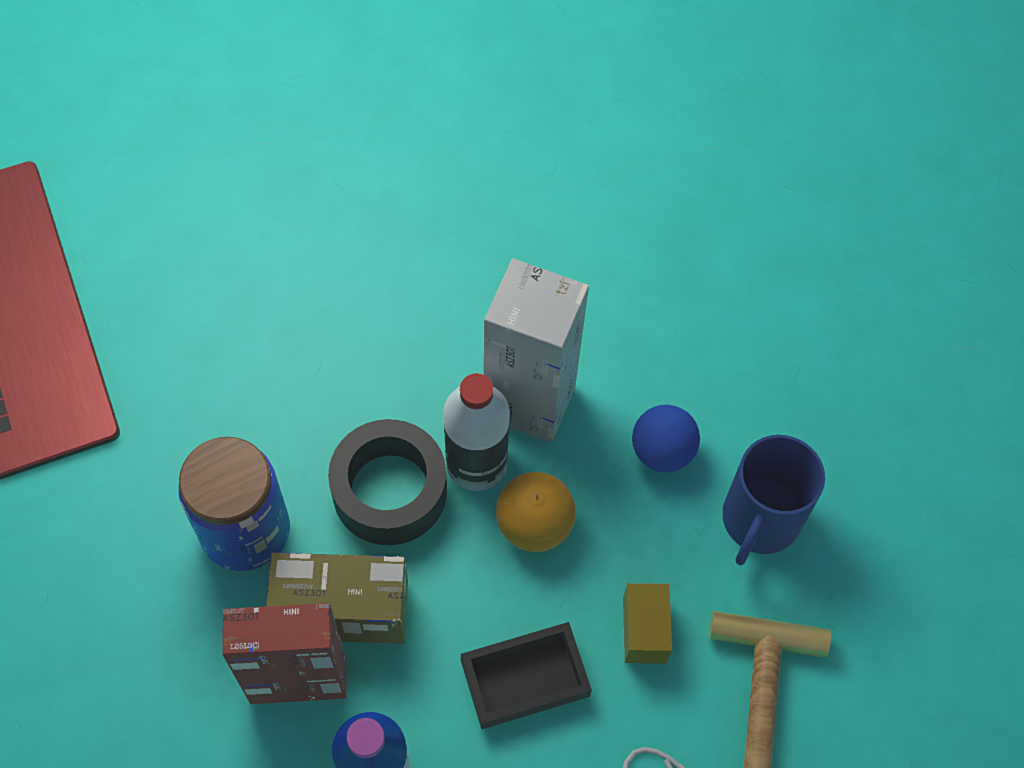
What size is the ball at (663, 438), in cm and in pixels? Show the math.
Physical size ≈ 6.5 cm
Opposite edges: (632, 438), (699, 438)
Size in the image = 699 - 632 = 67 px
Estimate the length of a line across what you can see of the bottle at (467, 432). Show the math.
Physical size ≈ 5.9 cm
Opposite edges: (444, 432), (508, 432)
Size in the image = 508 - 444 = 64 px
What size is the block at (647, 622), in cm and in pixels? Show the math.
Physical size ≈ 7.3 cm
Opposite edges: (647, 583), (647, 662)
Size in the image = 662 - 583 = 79 px
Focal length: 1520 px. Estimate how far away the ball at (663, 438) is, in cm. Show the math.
Distance = focal length * physical size / size in the image = 1520 * 6.5 / 67 = 147.5 cm
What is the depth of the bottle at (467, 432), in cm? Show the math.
Distance = focal length * physical size / size in the image = 1520 * 5.9 / 64 = 140.1 cm
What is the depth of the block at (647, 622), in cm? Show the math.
Distance = focal length * physical size / size in the image = 1520 * 7.3 / 79 = 140.5 cm
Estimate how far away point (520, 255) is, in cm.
161.7
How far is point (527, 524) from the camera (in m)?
1.419
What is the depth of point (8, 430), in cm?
150.5
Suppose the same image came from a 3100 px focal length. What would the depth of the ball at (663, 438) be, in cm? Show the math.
Distance = focal length * physical size / size in the image = 3100 * 6.5 / 67 = 300.7 cm
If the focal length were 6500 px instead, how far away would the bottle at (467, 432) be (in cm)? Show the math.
Distance = focal length * physical size / size in the image = 6500 * 5.9 / 64 = 599.2 cm
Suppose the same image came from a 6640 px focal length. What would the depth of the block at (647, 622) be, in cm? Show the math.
Distance = focal length * physical size / size in the image = 6640 * 7.3 / 79 = 613.6 cm
